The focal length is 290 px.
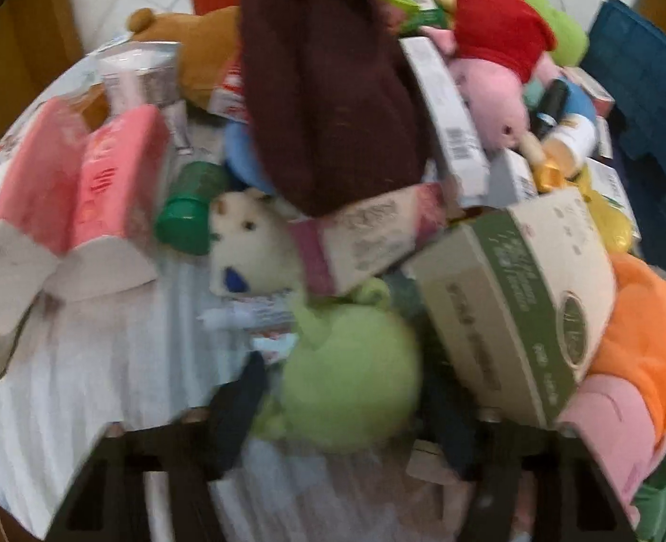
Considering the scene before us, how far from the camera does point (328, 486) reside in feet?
0.37

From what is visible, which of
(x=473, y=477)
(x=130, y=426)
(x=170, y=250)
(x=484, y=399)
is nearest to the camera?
(x=473, y=477)

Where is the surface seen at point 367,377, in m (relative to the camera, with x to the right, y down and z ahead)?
(0.012, 0.037, 0.096)

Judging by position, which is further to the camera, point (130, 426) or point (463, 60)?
point (463, 60)

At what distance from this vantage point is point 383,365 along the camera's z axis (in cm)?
9.7

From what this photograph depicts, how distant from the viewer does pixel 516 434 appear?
0.06 metres

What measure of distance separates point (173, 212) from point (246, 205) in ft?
0.14

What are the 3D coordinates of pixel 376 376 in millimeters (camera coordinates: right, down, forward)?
(15, 36, 96)

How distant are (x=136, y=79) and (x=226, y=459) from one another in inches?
8.92

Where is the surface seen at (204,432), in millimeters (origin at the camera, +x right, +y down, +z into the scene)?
(-38, 47, 70)

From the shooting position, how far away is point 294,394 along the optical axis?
10.0 centimetres

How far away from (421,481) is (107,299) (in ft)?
0.68

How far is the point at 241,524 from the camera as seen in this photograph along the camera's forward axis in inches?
3.91

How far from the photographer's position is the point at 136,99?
0.14m

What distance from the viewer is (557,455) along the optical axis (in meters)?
0.05

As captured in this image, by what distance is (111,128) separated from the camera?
0.13m

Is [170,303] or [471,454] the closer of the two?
[471,454]

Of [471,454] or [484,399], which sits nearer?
[471,454]

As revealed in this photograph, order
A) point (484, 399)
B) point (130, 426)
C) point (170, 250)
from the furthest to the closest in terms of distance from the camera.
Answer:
point (170, 250), point (130, 426), point (484, 399)

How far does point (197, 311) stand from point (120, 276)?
51 millimetres

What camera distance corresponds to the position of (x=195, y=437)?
6.7 cm

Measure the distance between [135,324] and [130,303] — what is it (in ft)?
0.04

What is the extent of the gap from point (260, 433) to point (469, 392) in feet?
0.28
